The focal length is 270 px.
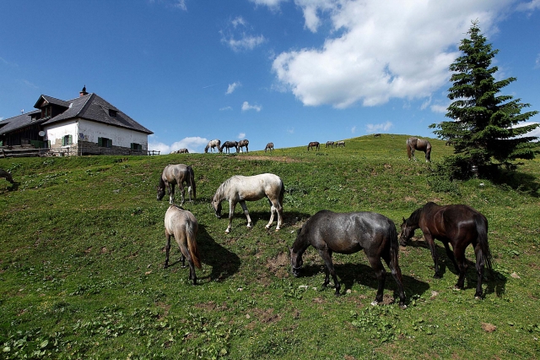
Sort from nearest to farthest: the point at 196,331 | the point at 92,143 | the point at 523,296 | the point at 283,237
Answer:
the point at 196,331, the point at 523,296, the point at 283,237, the point at 92,143

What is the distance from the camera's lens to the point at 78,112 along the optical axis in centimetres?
3909

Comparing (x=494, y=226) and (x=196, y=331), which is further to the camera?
(x=494, y=226)

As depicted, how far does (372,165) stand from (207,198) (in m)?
13.3

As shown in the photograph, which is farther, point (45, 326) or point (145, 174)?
point (145, 174)

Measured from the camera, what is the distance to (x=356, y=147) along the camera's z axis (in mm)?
51719

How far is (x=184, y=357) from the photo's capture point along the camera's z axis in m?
5.51

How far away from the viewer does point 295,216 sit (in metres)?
13.4

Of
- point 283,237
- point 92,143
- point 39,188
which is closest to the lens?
point 283,237

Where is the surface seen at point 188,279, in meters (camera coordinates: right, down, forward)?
(-2.58, 3.15, 8.71)

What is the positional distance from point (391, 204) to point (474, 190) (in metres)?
6.38

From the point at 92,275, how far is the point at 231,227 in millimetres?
5275

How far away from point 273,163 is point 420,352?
1890 centimetres

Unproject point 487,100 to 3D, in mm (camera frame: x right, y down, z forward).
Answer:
(14853, -5451, 18766)

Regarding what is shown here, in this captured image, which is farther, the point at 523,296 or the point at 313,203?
the point at 313,203

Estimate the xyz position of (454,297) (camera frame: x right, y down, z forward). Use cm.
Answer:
(498, 316, 742)

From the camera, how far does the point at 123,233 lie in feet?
40.3

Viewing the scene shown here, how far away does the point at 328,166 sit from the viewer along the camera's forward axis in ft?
72.8

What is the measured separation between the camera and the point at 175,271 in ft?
30.3

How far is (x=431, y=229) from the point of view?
890 cm

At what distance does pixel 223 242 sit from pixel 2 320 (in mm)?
6400

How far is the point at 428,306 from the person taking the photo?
7043mm

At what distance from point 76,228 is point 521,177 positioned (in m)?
27.9
